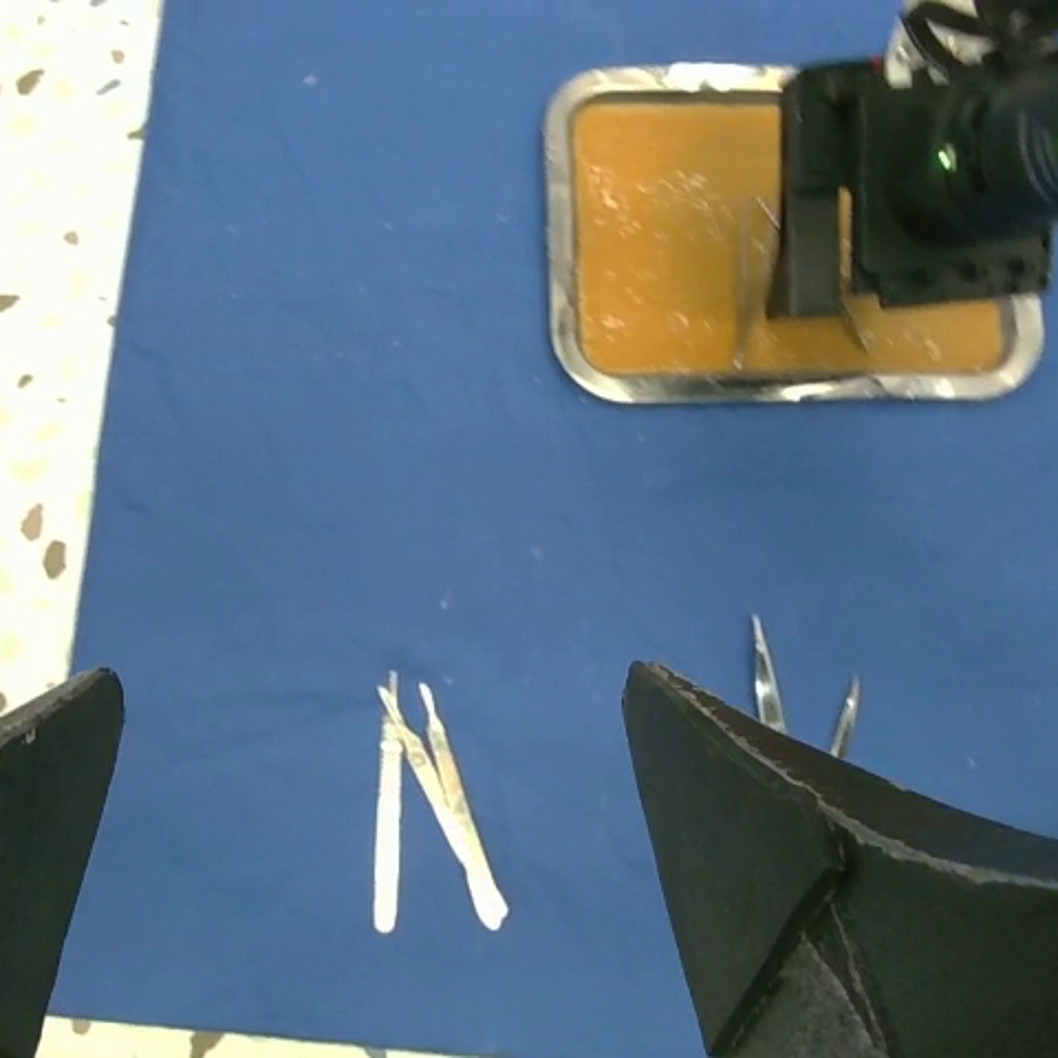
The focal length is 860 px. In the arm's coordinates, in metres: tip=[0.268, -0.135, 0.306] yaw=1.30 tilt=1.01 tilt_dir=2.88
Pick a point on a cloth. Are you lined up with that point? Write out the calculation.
Cloth: at (360, 479)
Going straight down, the gripper lands at: (407, 679)
Gap right in the picture: about -0.025 m
Gap up in the picture: about 0.102 m
Picture right, in the arm's axes = (cos(yaw), sin(yaw)) = (cos(1.30), sin(1.30)) = (0.267, 0.964)
Picture up, in the arm's axes = (-sin(yaw), cos(yaw)) = (-0.964, 0.267)
Move = gap right * picture right + gap up * picture up = -0.025 * (0.267, 0.964) + 0.102 * (-0.964, 0.267) = (-0.105, 0.003) m
Target = tip + move = (0.268, -0.135) + (-0.105, 0.003) = (0.163, -0.132) m
Length of the move = sqrt((-0.105)^2 + 0.003^2) = 0.105 m
Lined up (within 0.02 m)? 0.105 >= 0.02, so no
